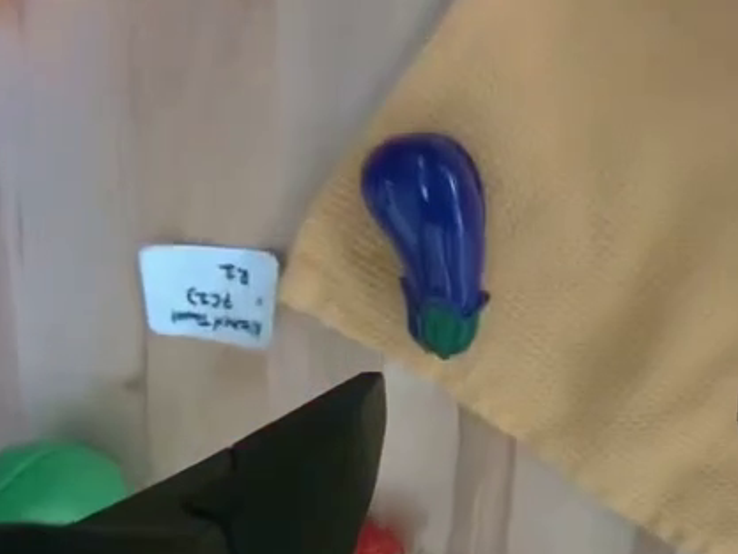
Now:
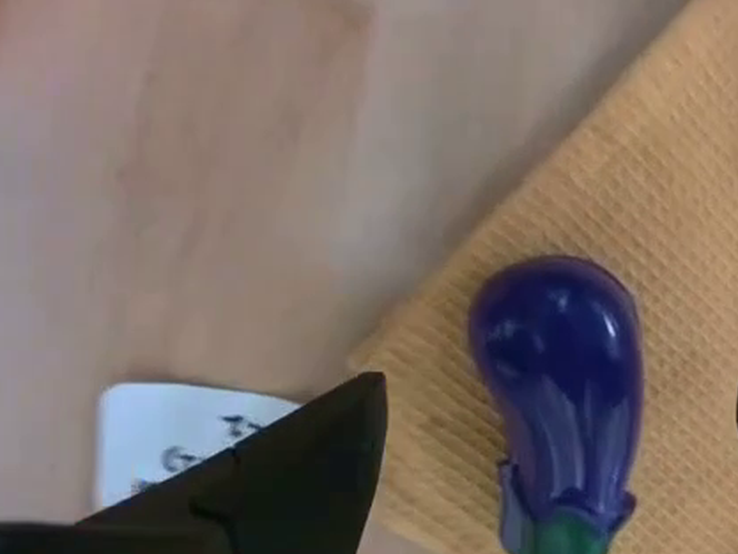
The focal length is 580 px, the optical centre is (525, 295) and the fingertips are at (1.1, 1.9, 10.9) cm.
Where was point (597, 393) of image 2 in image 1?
[450, 224]
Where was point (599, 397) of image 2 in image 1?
[451, 227]
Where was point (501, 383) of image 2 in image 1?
[388, 221]
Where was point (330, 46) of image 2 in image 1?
out of view
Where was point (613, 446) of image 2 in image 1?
[465, 259]
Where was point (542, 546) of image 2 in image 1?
[427, 327]
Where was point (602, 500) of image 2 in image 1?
[461, 293]
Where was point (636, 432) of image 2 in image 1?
[482, 251]
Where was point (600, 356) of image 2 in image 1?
[447, 200]
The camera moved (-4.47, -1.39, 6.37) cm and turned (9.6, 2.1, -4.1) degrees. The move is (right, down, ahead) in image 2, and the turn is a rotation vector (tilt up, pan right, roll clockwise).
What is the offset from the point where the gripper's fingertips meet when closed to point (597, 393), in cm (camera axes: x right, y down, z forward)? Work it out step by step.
Match in image 1: (450, 224)
Lens distortion: small
With the camera's turn undone = (450, 224) rotated by (-9.6, -2.1, 4.1) degrees = (431, 315)
Shift in x = 431 − 597 = -166 px
Pixels from centre = 431 − 525 = -94 px
Depth = (focal length × move right − pixels from centre × move ahead) / shift = (580 × (-4.47) − (-94) × 6.37) / (-166) = (-2592.6 − (-598.78)) / (-166) = -1993.82 / (-166) = 12.0 cm
Right of the camera = (x − centre x) × depth / focal length = (597 − 525) × 12.0 / 580 = 1.5 cm
Down from the camera = (y − centre y) × depth / focal length = (393 − 295) × 12.0 / 580 = 2.0 cm
Offset = (right, down, depth) − fingertips = (1.5, 2.0, 12.0) − (1.1, 1.9, 10.9) = (0.4, 0.1, 1.1) cm
Would closing now pinch that exact spot? maybe
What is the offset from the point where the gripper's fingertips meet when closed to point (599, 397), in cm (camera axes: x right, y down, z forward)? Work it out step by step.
Match in image 1: (451, 227)
Lens distortion: small
With the camera's turn undone = (451, 227) rotated by (-9.6, -2.1, 4.1) degrees = (431, 318)
Shift in x = 431 − 599 = -168 px
Pixels from centre = 431 − 525 = -94 px
Depth = (focal length × move right − pixels from centre × move ahead) / shift = (580 × (-4.47) − (-94) × 6.37) / (-168) = (-2592.6 − (-598.78)) / (-168) = -1993.82 / (-168) = 11.9 cm
Right of the camera = (x − centre x) × depth / focal length = (599 − 525) × 11.9 / 580 = 1.5 cm
Down from the camera = (y − centre y) × depth / focal length = (397 − 295) × 11.9 / 580 = 2.1 cm
Offset = (right, down, depth) − fingertips = (1.5, 2.1, 11.9) − (1.1, 1.9, 10.9) = (0.4, 0.2, 1.0) cm
Would closing now pinch that exact spot? maybe
